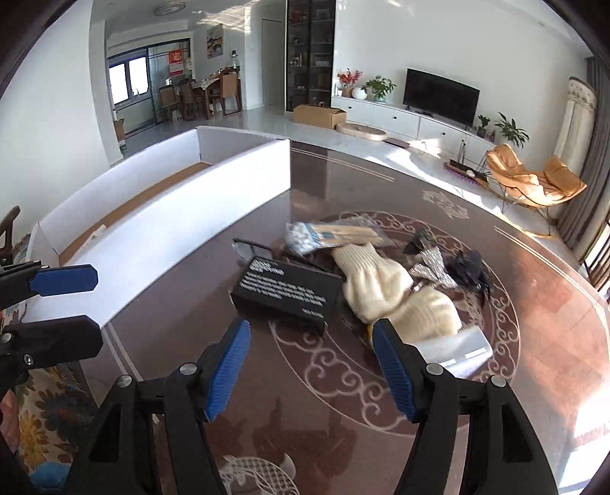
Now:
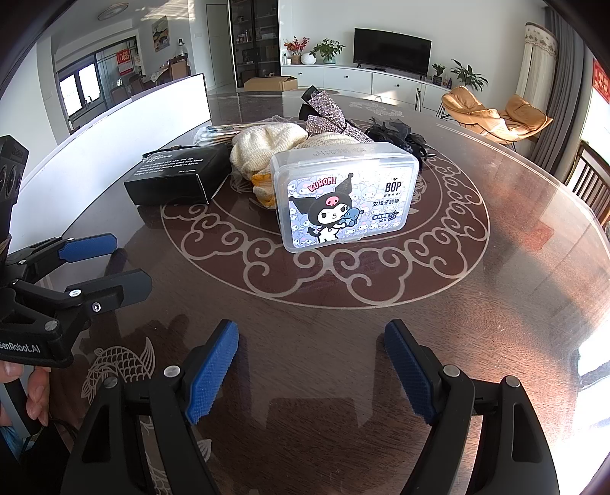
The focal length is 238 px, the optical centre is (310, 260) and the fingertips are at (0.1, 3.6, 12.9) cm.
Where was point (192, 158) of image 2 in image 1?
[312, 292]
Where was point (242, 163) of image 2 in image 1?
[360, 309]
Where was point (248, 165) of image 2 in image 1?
[366, 313]
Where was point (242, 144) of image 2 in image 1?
[358, 284]
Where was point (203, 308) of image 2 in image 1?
[334, 436]
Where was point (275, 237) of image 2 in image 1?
[382, 382]
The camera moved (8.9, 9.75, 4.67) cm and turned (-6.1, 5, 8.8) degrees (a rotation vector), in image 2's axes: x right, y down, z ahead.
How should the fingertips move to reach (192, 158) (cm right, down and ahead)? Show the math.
Match in image 1: (312, 292)
Lens distortion: too large to triangulate
Depth by eye ≈ 17.8 cm
Right of the camera ≈ -10.5 cm
Down from the camera ≈ -9.1 cm
From the fingertips = (right, down, depth) - fingertips = (-10.5, -9.1, 17.8) - (0.1, 3.6, 12.9) = (-10.6, -12.7, 4.9) cm
Would the fingertips close on that exact spot? no
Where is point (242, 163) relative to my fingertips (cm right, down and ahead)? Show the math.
Match in image 1: (360, 309)
Lens distortion: too large to triangulate
Depth by eye ≈ 18.3 cm
Right of the camera ≈ -5.7 cm
Down from the camera ≈ -8.3 cm
From the fingertips = (right, down, depth) - fingertips = (-5.7, -8.3, 18.3) - (0.1, 3.6, 12.9) = (-5.8, -11.9, 5.4) cm
Would the fingertips close on that exact spot? no
